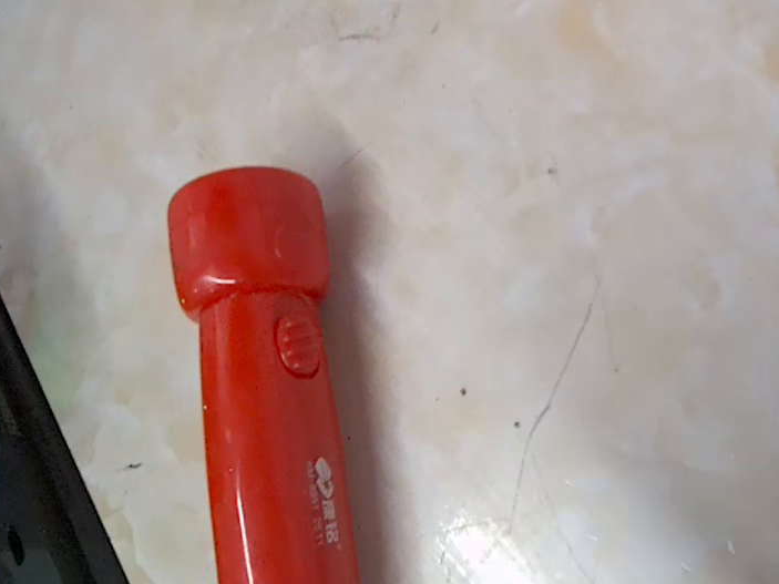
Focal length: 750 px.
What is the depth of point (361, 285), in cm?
23.3
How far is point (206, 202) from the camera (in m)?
0.21
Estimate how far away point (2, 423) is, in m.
0.31
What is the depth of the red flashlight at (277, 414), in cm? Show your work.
True span ≈ 3.5 cm
Edges: (205, 422), (335, 409)
Span in the image = √((335 − 205)² + (422 − 409)²) = 131 px
Distance = focal length × true span ÷ span in the image = 750 × 3.5 ÷ 131 = 20.0 cm
